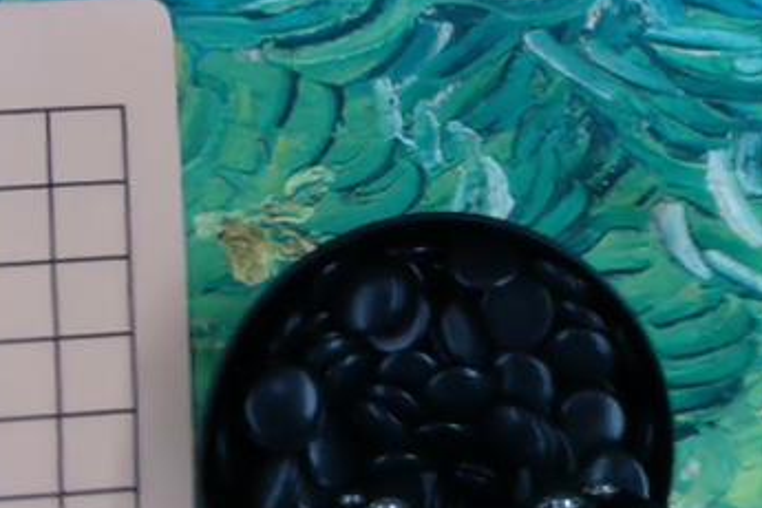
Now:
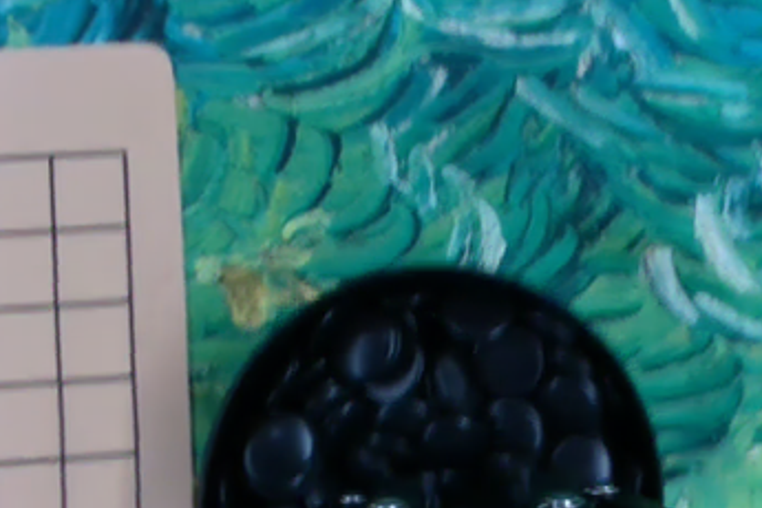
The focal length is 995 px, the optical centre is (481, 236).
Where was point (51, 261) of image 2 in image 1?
[48, 216]
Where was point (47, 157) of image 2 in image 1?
[43, 112]
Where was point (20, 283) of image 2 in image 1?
[17, 240]
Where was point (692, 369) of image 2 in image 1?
[704, 327]
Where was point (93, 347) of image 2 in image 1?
[91, 303]
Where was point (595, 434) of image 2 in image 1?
[606, 387]
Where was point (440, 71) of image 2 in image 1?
[445, 25]
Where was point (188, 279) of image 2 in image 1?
[188, 235]
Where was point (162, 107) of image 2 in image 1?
[160, 60]
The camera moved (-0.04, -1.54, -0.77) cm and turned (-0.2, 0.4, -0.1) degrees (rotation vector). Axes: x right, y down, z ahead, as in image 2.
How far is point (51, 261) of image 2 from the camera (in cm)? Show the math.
Same point in image 1: (48, 216)
Lens distortion: small
Corrected for the turn = (48, 216) rotated by (0.2, -0.4, 0.1) degrees = (40, 212)
Disparity in y = 212 - 261 = -49 px
Pixels from centre = 212 - 236 = -24 px
Depth = (focal length * move down - pixels from centre * move ahead) / disparity = (995 * (-1.54) - (-24) * (-0.77)) / (-49) = (-1532.3 - 18.48) / (-49) = -1550.78 / (-49) = 31.6 cm
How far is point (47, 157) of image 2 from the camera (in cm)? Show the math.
Same point in image 1: (43, 112)
Lens distortion: small
Corrected for the turn = (43, 112) rotated by (0.2, -0.4, 0.1) degrees = (35, 107)
Disparity in y = 107 - 157 = -50 px
Pixels from centre = 107 - 236 = -129 px
Depth = (focal length * move down - pixels from centre * move ahead) / disparity = (995 * (-1.54) - (-129) * (-0.77)) / (-50) = (-1532.3 - 99.33) / (-50) = -1631.63 / (-50) = 32.6 cm
